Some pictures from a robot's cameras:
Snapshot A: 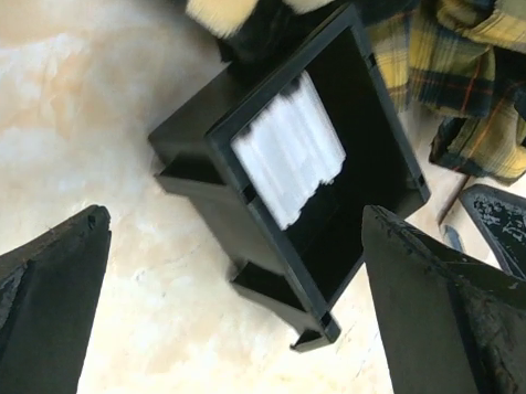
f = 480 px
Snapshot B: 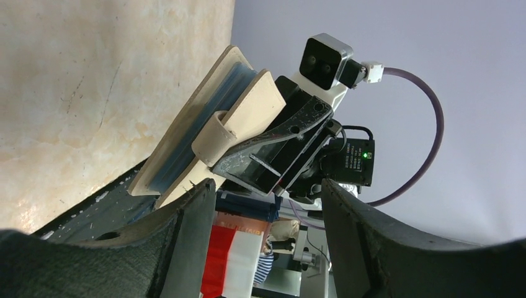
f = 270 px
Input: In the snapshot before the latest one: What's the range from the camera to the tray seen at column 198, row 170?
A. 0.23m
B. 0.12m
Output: A.
